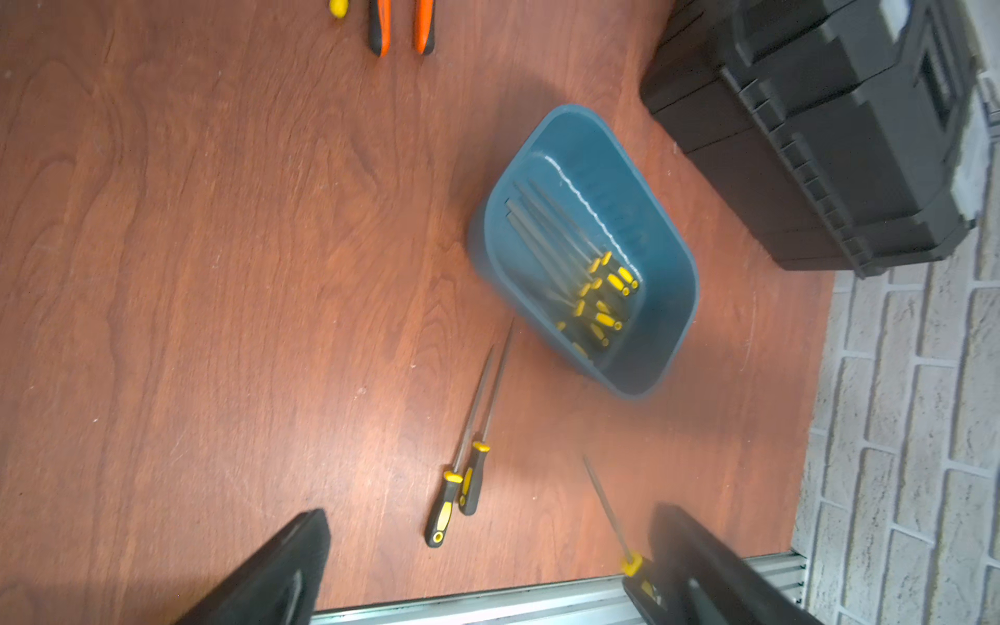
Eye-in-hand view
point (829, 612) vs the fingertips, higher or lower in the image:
lower
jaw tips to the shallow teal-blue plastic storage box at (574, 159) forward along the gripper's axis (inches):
12
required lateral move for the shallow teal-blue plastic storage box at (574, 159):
right
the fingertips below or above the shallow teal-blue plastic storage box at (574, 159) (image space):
below
